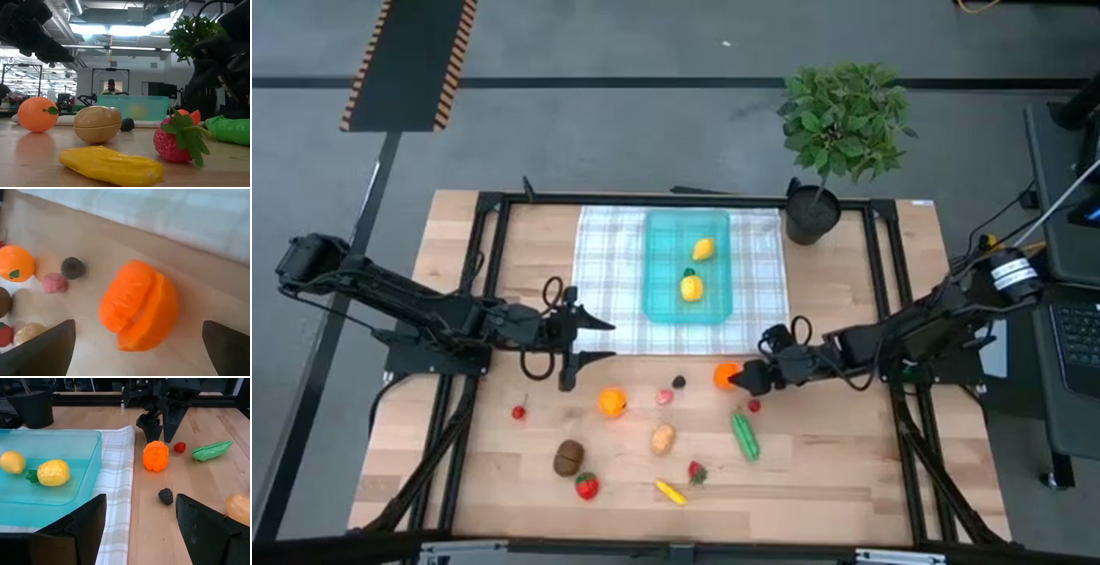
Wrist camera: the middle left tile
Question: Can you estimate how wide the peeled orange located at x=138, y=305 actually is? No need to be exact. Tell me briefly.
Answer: I'd say 5 cm.

